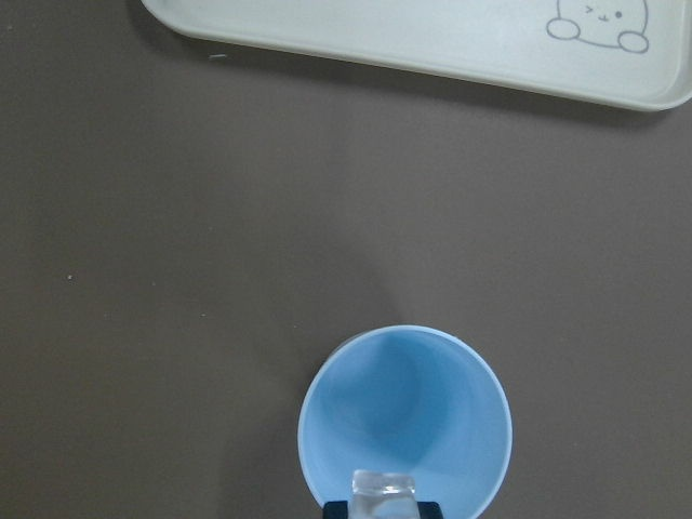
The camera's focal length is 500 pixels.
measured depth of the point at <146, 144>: 0.25 m.
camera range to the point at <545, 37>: 0.27 m.
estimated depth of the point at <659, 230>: 0.28 m.
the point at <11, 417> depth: 0.24 m.
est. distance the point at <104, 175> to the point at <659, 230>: 0.29 m.
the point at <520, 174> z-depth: 0.27 m.
